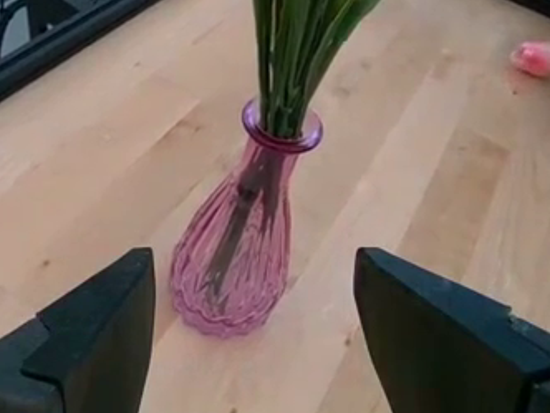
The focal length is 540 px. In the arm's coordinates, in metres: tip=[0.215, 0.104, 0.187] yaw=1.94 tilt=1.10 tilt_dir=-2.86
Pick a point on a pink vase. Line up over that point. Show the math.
Pink vase: pixel (244, 239)
Spot straight below the gripper: below the picture
Gap right in the picture ~ 0.029 m
Gap up in the picture ~ 0.107 m
Picture right, in the arm's axes = (cos(yaw), sin(yaw)) = (cos(1.94), sin(1.94)) = (-0.361, 0.933)
Picture up, in the arm's axes = (-sin(yaw), cos(yaw)) = (-0.933, -0.361)
Move = gap right * picture right + gap up * picture up = 0.029 * (-0.361, 0.933) + 0.107 * (-0.933, -0.361) = (-0.110, -0.012) m
Goal = tip + move = (0.215, 0.104) + (-0.110, -0.012) = (0.105, 0.092) m
Distance to move = sqrt((-0.110)**2 + (-0.012)**2) = 0.111 m
Lined up before moving (within 0.02 m)? 0.111 >= 0.02, so no
